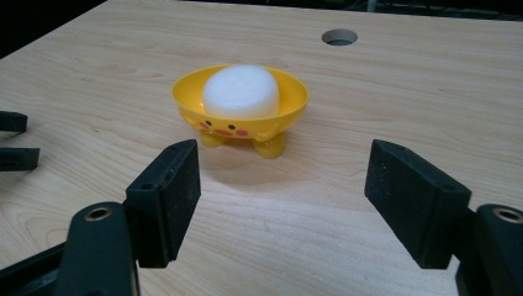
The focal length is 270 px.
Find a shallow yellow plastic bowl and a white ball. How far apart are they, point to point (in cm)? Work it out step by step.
Shallow yellow plastic bowl: at (262, 130), depth ≈ 21.4 cm
White ball: at (241, 89), depth ≈ 21.9 cm
Gap across the image ≈ 3.8 cm
Depth gap = 21.9 - 21.4 = 0.5 cm
Distance = √(gap across the image² + depth gap²) = √(3.8² + 0.5²) = 3.8 cm
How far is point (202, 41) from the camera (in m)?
0.423
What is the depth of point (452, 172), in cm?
21.9
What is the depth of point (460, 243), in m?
0.069
